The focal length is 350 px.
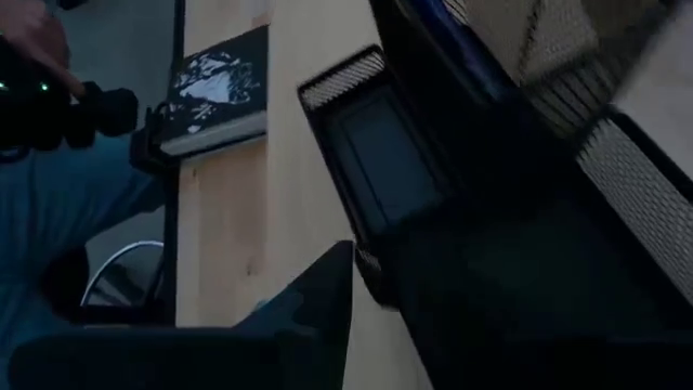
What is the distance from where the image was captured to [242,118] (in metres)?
0.420

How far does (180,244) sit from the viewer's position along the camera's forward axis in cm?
42.0

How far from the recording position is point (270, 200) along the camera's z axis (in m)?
0.399

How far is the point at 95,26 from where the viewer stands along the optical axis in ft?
6.248

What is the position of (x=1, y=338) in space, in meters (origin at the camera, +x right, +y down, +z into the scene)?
(-0.477, 0.194, 0.480)

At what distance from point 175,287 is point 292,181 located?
18.3cm

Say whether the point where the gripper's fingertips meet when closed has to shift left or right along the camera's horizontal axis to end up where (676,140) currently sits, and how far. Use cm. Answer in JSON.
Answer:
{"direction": "right", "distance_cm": 26.3}

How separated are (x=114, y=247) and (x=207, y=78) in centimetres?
90.9

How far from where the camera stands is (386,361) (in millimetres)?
306

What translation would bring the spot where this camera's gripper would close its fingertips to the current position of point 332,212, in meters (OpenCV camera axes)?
(-0.028, -0.002, 0.260)

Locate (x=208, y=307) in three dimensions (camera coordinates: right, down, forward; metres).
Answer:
(-0.153, 0.120, 0.381)

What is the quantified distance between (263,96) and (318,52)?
0.083 meters

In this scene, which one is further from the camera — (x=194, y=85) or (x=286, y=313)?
(x=194, y=85)

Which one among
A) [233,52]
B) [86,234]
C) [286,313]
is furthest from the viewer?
[86,234]

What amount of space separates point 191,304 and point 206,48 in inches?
14.38

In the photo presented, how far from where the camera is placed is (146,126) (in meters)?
0.435

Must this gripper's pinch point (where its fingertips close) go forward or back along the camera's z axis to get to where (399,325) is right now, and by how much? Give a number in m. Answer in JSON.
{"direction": "forward", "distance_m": 0.204}

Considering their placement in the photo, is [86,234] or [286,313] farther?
[86,234]

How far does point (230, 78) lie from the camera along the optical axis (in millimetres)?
450

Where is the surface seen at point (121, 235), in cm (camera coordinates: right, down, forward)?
(-72.6, 12.4, 111.4)

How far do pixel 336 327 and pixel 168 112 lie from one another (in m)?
0.478

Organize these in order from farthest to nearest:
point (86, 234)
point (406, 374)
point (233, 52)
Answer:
point (86, 234) > point (233, 52) > point (406, 374)

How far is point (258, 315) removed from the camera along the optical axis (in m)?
0.062

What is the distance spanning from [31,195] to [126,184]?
0.128 m

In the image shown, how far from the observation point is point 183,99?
0.465 m

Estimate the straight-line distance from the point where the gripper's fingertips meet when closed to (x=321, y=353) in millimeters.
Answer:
55

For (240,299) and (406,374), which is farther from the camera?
(240,299)
